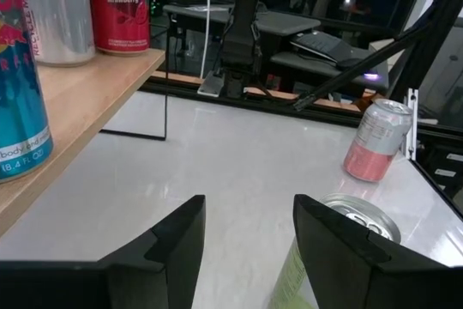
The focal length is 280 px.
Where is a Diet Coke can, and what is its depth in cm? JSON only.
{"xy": [387, 121], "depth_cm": 39.0}
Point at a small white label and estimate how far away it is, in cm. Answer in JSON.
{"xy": [453, 157], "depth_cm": 61.9}
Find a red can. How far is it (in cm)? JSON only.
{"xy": [120, 15], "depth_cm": 30.1}
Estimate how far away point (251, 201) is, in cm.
37.1
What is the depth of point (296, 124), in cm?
59.9
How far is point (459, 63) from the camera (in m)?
0.997
